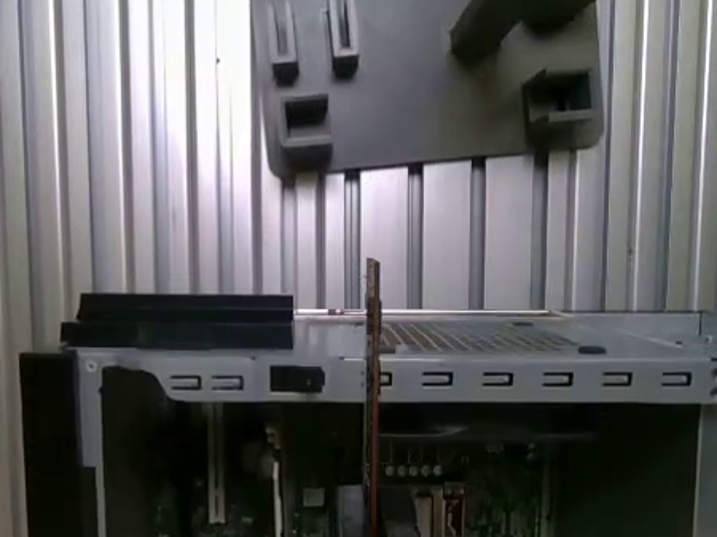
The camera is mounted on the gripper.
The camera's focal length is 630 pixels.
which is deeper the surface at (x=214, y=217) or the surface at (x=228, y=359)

surface at (x=214, y=217)

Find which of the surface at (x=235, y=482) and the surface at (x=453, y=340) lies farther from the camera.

surface at (x=235, y=482)

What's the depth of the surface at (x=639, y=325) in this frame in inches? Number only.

15.3

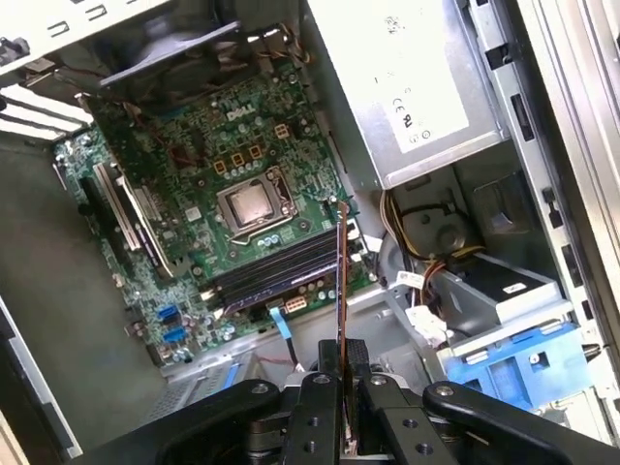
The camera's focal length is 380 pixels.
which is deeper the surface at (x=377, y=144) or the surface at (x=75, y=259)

surface at (x=75, y=259)

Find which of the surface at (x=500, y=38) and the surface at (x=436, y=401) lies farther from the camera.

surface at (x=500, y=38)

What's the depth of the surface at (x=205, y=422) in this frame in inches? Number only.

3.6

